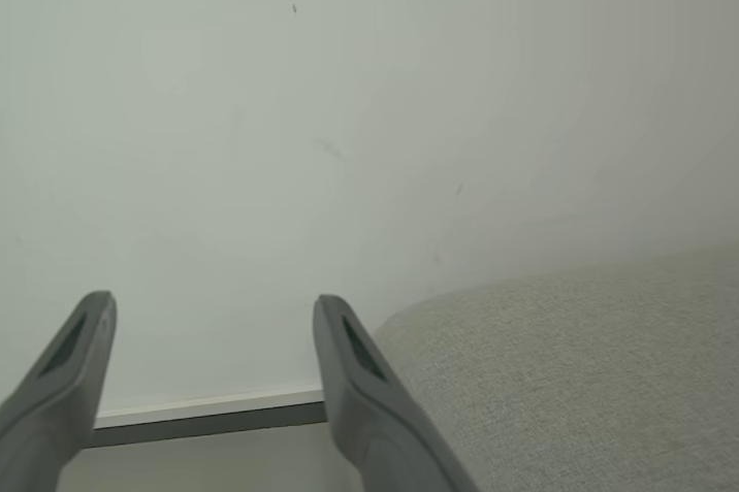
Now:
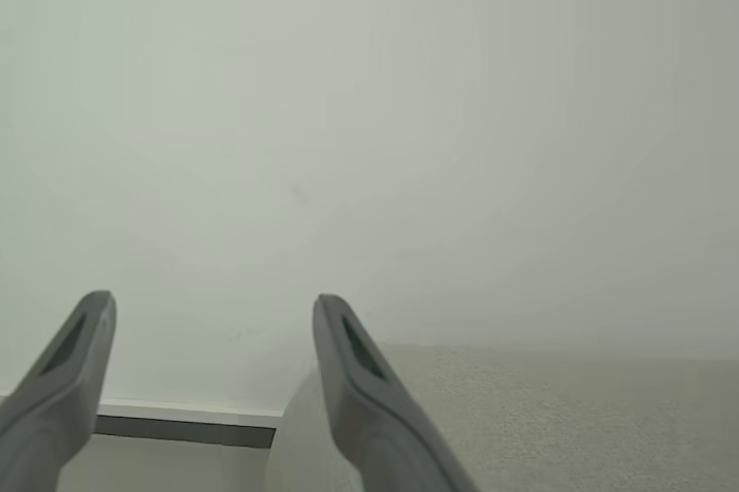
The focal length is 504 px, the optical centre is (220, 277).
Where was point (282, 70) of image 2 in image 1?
[268, 23]
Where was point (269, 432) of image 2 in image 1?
hidden
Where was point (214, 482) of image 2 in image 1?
[299, 466]
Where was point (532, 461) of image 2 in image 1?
[644, 398]
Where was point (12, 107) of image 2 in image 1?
[8, 138]
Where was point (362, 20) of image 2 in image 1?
out of view
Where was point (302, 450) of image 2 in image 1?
hidden
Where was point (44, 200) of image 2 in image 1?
[63, 222]
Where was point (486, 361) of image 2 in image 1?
[566, 287]
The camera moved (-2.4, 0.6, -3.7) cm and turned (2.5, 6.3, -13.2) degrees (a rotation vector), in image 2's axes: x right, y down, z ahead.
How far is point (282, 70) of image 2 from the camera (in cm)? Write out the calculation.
In image 1: (268, 23)
Lens distortion: small
Without the rotation = (268, 23) rotated by (-2.5, -6.3, 13.2) degrees = (265, 63)
Parallax in x = 265 - 282 = -17 px
Pixels from centre = 265 - 220 = 45 px
Depth = (focal length * move right - pixels from centre * move ahead) / parallax = (504 * (-2.4) - 45 * (-3.7)) / (-17) = (-1209.6 - (-166.5)) / (-17) = -1043.1 / (-17) = 61.4 cm
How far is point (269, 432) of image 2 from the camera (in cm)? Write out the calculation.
In image 1: hidden, so can't triangulate
Estimated depth: about 81.9 cm
